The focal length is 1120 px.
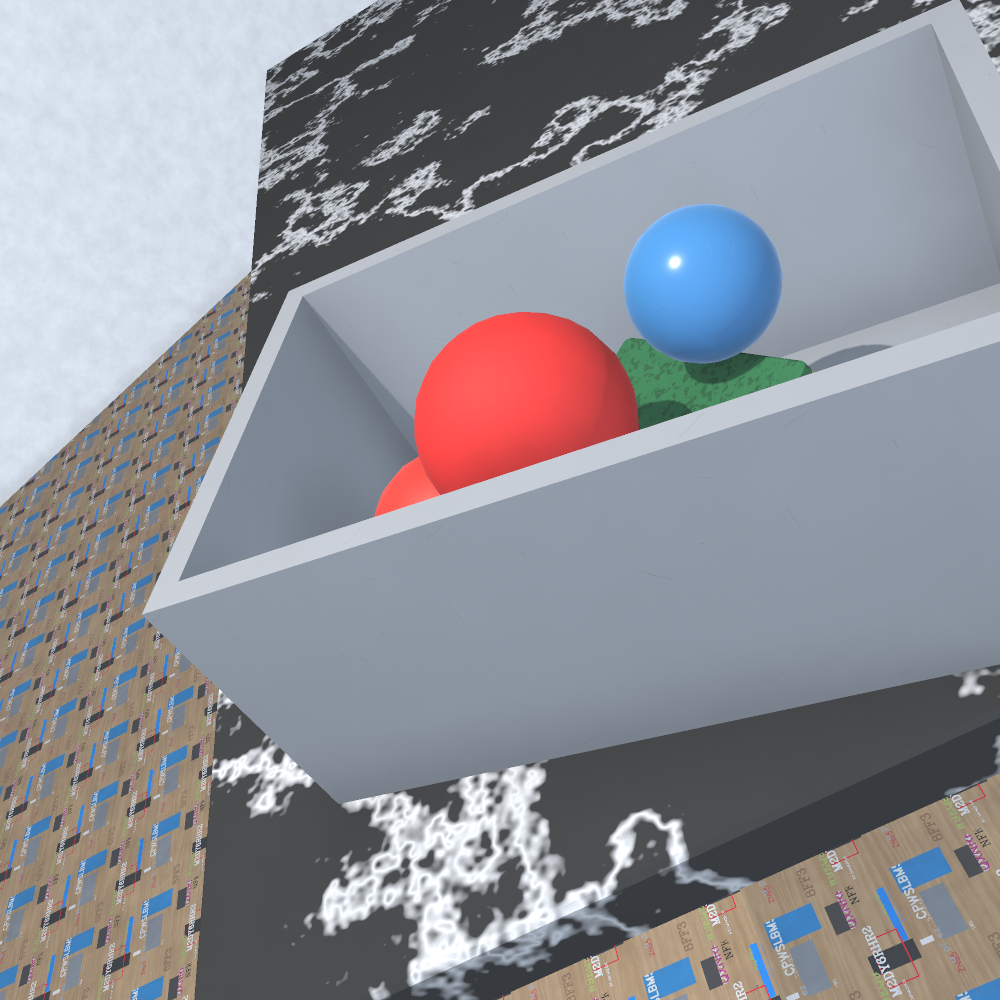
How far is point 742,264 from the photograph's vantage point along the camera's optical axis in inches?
14.99

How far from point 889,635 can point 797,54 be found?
0.508 meters

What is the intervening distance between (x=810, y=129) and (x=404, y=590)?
24.0 centimetres

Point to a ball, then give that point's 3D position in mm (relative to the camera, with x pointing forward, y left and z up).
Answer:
[703, 283], at (380, -69, 73)

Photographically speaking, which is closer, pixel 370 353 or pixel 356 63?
pixel 370 353

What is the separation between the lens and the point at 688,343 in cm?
39.3

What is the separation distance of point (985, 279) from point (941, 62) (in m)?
0.098

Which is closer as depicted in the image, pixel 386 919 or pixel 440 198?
pixel 386 919

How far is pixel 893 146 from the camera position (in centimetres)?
43.2

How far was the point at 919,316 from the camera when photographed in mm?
476

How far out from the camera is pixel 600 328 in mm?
503

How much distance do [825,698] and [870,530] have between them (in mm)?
77

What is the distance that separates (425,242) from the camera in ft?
1.585

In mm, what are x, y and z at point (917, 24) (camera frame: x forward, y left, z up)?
(404, -150, 171)

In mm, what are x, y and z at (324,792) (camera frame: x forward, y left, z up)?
(452, 71, -118)

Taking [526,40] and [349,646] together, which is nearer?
[349,646]

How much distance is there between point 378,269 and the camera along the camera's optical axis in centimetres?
49.5

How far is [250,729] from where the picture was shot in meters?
0.504
